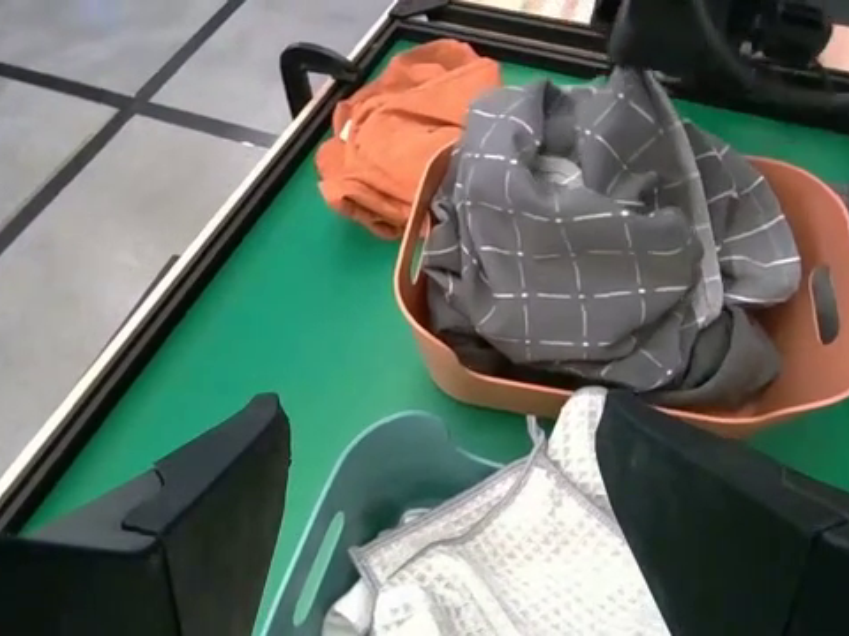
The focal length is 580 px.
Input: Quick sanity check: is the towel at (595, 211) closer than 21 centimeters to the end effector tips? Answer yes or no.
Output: No.
